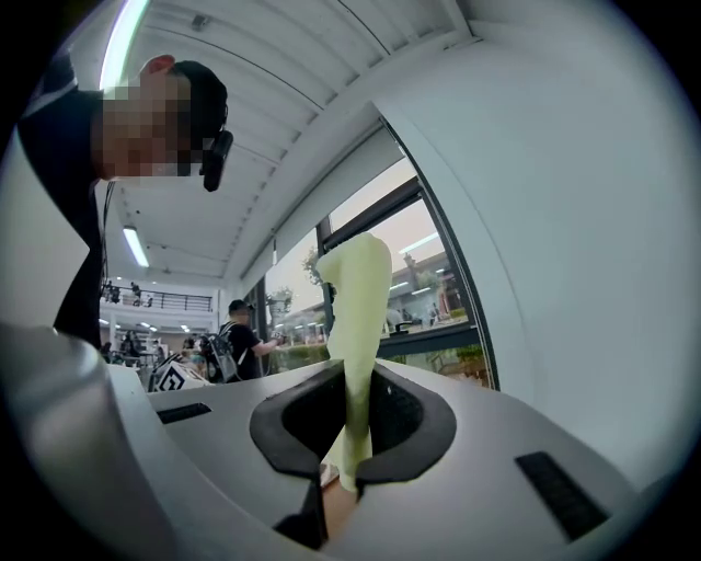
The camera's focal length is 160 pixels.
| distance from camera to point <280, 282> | 179.3 cm. |
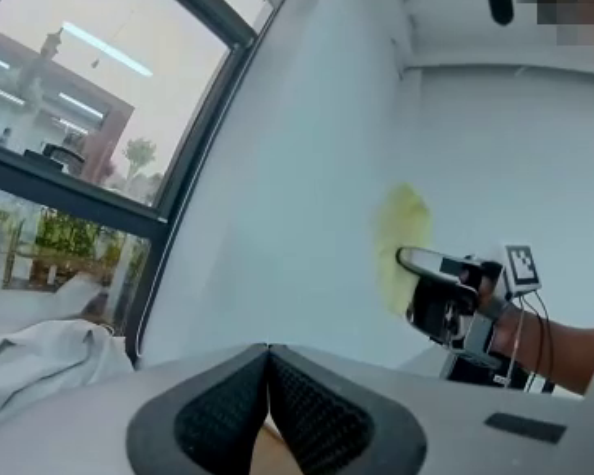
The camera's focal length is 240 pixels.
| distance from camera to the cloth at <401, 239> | 30.1 cm. |
